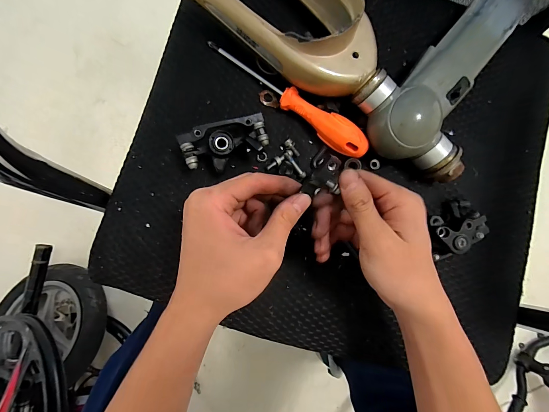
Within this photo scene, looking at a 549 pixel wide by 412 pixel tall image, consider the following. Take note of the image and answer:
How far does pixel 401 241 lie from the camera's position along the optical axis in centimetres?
19.1

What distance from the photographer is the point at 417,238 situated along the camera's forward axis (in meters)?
0.191

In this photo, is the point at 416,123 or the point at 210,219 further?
the point at 416,123

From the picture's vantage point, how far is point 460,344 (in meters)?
0.196

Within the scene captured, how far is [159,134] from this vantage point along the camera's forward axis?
11.14 inches

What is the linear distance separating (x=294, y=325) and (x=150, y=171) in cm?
22.2

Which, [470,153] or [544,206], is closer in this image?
[470,153]

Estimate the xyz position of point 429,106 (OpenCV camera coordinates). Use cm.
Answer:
(14.9, -9.6, 25.7)

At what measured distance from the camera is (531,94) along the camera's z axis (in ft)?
1.019

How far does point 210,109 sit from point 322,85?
0.120 m

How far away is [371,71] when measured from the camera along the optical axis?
25.8 centimetres

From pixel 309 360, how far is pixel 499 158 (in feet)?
2.243

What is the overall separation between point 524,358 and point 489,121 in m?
0.804

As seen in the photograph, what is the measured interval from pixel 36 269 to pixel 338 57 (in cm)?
70.4

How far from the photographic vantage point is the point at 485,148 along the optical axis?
12.16 inches

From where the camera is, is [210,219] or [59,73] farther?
[59,73]

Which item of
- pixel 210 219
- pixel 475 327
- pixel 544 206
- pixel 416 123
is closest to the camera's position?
pixel 210 219

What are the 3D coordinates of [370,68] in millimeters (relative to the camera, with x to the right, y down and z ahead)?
(93, -133, 259)

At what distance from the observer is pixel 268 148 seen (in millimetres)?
293

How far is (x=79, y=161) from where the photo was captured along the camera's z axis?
33.29 inches

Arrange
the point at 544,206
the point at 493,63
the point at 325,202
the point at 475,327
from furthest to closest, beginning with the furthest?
1. the point at 544,206
2. the point at 493,63
3. the point at 475,327
4. the point at 325,202

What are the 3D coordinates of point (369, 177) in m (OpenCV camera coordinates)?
(0.076, -0.023, 0.213)

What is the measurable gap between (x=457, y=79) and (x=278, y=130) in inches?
7.57
